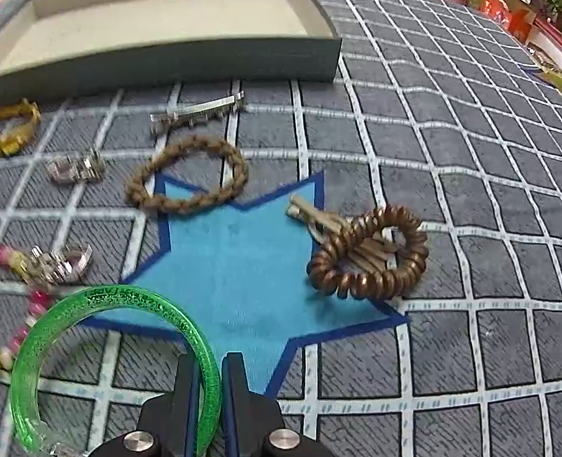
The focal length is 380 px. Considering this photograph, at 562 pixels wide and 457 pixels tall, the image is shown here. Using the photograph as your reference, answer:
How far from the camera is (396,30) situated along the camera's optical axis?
1.121ft

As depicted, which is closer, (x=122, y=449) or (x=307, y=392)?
(x=122, y=449)

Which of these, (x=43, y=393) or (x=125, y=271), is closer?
(x=43, y=393)

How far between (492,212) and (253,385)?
0.167 metres

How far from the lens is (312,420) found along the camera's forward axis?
12.7 centimetres

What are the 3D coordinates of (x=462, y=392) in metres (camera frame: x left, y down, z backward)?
(-0.080, 0.065, -0.138)

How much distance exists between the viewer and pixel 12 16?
27.7 cm

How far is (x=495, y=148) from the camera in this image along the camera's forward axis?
0.240 metres

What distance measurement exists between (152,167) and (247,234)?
6.2 centimetres

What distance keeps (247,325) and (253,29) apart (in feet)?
0.845

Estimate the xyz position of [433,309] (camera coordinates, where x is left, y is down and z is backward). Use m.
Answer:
(-0.069, 0.034, -0.159)

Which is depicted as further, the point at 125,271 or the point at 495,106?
the point at 495,106

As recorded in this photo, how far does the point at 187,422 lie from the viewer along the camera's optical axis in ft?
0.250

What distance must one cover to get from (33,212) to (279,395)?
0.497ft

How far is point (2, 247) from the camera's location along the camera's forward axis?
0.154 metres

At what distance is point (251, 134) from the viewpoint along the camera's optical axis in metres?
0.213

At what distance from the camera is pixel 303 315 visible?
0.152 meters

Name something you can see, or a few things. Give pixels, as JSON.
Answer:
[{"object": "brown braided bracelet", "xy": [192, 203]}, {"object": "brown coil band", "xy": [378, 281]}, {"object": "green bangle", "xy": [67, 324]}]
